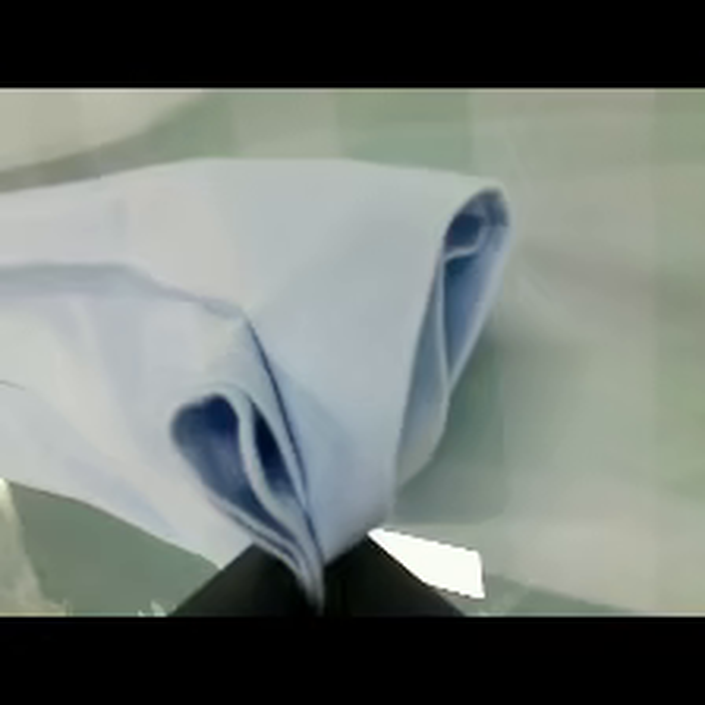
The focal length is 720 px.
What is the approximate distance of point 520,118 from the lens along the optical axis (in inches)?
6.14

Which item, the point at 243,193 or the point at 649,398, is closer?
the point at 649,398

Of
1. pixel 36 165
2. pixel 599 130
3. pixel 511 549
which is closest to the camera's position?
pixel 599 130

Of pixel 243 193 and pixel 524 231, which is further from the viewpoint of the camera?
pixel 243 193

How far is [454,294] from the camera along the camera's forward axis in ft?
0.619

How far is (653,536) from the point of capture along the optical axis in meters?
0.182

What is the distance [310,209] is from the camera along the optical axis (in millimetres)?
205

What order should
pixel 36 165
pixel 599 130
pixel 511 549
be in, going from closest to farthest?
pixel 599 130 < pixel 511 549 < pixel 36 165

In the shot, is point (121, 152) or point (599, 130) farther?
point (121, 152)

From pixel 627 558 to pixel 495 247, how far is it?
0.291 ft

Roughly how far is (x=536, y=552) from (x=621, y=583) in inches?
0.94

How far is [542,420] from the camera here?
0.188m

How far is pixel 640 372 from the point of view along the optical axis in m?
0.165

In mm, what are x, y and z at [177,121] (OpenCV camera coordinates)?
(-41, -86, 229)

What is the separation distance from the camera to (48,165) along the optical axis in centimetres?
29.0

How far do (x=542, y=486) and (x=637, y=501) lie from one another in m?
0.025

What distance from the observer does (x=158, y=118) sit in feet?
0.770

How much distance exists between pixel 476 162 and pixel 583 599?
0.408ft

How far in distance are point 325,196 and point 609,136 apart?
0.079 metres

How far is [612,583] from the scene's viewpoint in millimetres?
196

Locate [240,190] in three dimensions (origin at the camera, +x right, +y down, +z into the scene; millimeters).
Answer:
(-20, -62, 222)

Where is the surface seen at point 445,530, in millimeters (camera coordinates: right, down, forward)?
(44, 44, 229)

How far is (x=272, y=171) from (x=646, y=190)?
0.348 ft
